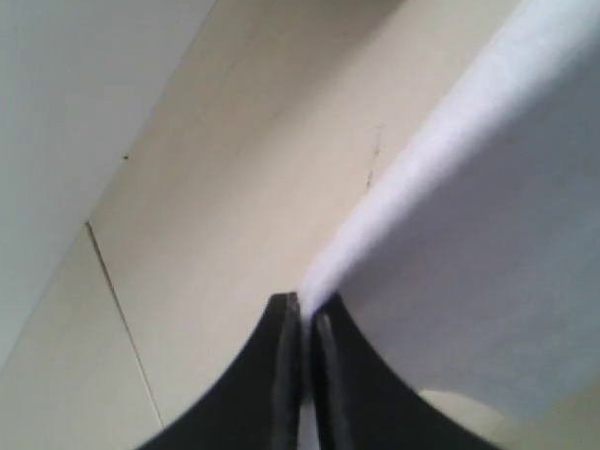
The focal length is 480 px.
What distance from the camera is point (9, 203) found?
66.3 centimetres

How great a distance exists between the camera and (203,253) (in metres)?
0.568

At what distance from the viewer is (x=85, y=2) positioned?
1.741 ft

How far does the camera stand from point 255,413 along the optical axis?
0.230 ft

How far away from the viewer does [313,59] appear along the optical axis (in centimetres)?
49.6

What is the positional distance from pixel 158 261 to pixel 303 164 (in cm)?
25.9

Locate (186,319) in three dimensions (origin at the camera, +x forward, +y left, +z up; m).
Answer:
(0.570, 0.133, -0.110)

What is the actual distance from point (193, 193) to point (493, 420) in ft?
1.342

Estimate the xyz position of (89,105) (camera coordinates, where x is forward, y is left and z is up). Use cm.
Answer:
(61.7, 26.9, 15.3)

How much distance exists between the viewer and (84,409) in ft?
2.266

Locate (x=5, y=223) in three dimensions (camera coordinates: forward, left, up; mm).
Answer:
(682, 412, 3)

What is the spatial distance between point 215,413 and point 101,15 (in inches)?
23.15

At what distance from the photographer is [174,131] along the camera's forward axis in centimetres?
65.2

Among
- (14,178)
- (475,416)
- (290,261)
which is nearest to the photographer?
(475,416)

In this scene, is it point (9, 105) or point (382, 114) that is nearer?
point (382, 114)

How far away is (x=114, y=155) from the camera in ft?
2.257

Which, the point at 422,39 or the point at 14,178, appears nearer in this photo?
the point at 422,39

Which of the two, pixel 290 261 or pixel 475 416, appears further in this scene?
pixel 290 261

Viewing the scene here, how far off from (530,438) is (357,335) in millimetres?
284

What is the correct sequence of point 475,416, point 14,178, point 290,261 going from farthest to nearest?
point 14,178
point 290,261
point 475,416

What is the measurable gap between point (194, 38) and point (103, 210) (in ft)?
0.985

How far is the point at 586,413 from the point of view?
0.978 ft

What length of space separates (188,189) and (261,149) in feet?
0.438
